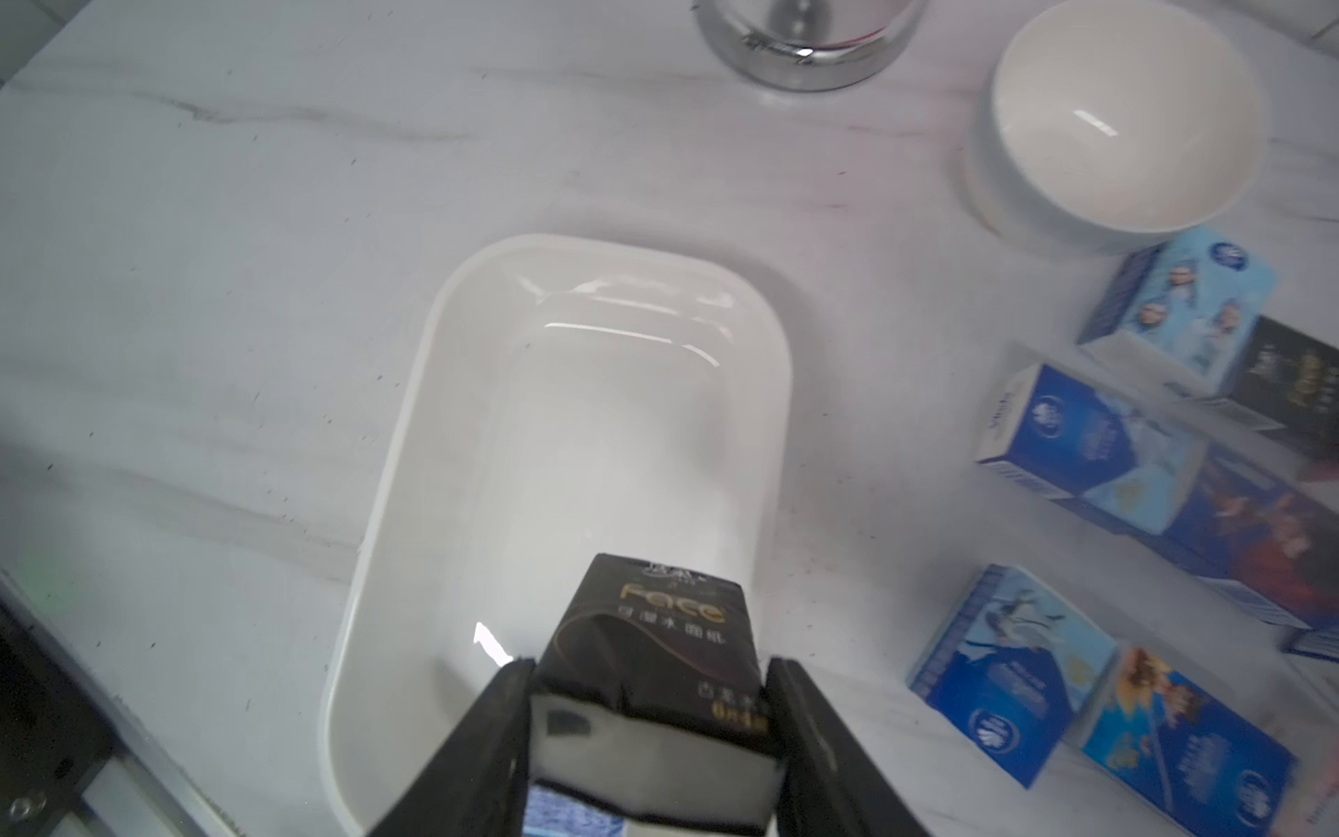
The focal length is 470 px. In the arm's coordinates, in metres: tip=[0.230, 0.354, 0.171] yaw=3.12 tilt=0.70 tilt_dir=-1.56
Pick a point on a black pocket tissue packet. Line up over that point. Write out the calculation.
Black pocket tissue packet: at (652, 630)
Spot straight below the gripper: (655, 686)
Offset right in the picture ≈ 0.000 m
Offset up in the picture ≈ 0.010 m
Picture right, in the arm's axes = (cos(yaw), sin(yaw)) = (cos(3.12), sin(3.12)) = (-1.000, 0.022)
Picture up, in the arm's axes = (-sin(yaw), cos(yaw)) = (-0.022, -1.000)
Move = offset right * picture right + offset up * picture up = 0.000 * (-1.000, 0.022) + 0.010 * (-0.022, -1.000) = (0.000, -0.010) m
Target = tip + move = (0.230, 0.354) + (0.000, -0.010) = (0.230, 0.344) m
Distance to move = sqrt(0.000^2 + (-0.010)^2) = 0.010 m
Lined up before the move (within 0.02 m)? 0.010 < 0.02, so yes
